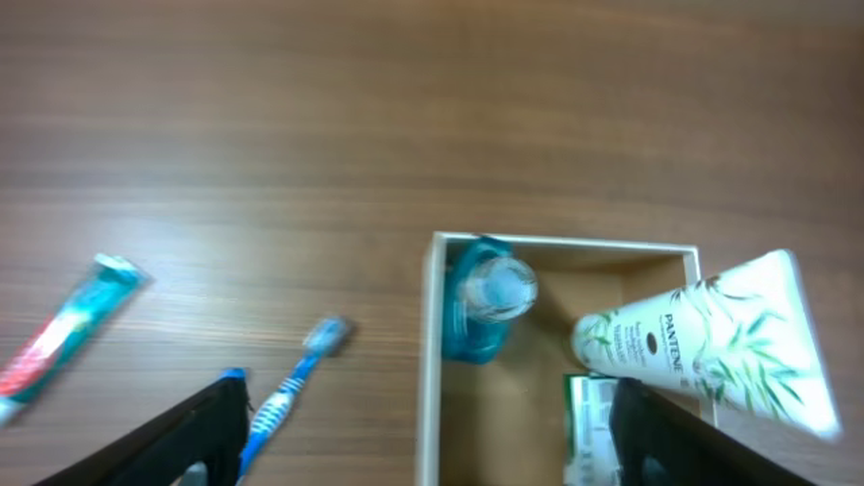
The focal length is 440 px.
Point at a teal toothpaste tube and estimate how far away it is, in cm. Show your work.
Location: (115, 278)
Endpoints: (45, 324), (75, 353)
Apparent size = sqrt((75 - 45)**2 + (353 - 324)**2) = 42 px
Real size ~ 3.5 cm
Distance = focal length * real size / apparent size = 440 * 3.5 / 42 = 36.7 cm
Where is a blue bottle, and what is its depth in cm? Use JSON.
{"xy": [490, 282], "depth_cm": 21.3}
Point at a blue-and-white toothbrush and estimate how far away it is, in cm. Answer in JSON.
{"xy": [326, 338], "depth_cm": 35.6}
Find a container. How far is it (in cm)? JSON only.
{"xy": [490, 413], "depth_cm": 36.3}
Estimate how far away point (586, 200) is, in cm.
41.9
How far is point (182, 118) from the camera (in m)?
0.40
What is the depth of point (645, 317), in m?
0.26
